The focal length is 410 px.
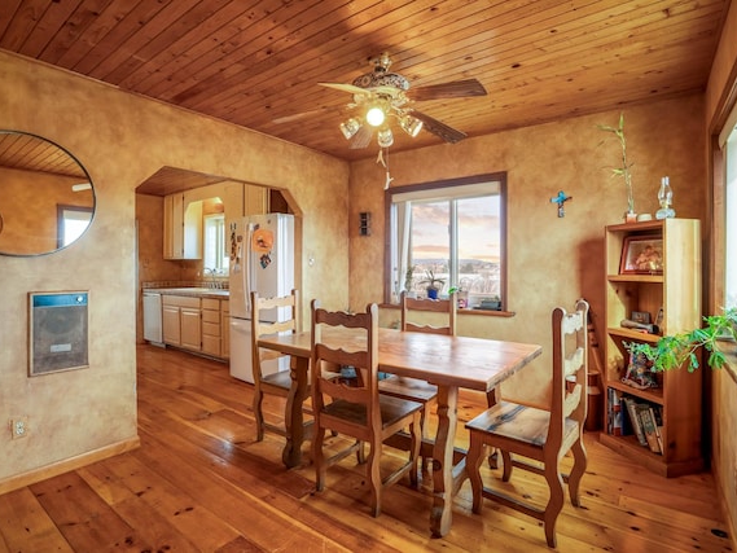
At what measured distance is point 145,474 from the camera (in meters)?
2.46

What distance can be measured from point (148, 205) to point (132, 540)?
5.65m

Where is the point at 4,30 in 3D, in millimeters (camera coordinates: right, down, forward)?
(-1823, -1234, 2085)

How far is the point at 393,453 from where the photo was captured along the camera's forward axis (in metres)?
2.66

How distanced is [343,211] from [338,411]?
109 inches

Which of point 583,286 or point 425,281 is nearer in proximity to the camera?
point 583,286

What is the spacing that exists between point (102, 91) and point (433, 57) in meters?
2.11

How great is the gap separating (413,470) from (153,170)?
2.63 m

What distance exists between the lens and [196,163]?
3169 mm

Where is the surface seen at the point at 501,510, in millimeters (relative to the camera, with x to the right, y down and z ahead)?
(680, 1192, 2042)

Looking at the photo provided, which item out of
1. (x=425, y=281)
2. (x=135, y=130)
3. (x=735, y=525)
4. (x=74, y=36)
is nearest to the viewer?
(x=735, y=525)

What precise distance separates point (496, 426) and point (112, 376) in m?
2.45

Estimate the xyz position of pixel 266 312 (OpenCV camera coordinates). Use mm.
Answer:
(-1050, 374, 4207)

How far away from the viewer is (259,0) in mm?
1836

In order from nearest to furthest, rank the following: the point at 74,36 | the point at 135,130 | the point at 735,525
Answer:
the point at 735,525 < the point at 74,36 < the point at 135,130

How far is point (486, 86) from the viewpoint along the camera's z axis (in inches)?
105

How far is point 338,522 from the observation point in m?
1.97

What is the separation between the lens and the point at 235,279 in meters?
4.48

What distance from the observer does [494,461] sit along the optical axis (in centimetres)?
248

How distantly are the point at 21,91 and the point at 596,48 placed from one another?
126 inches

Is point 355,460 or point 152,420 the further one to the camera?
point 152,420

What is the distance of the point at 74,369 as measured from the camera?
2.58 metres

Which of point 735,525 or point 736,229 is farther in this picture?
point 736,229
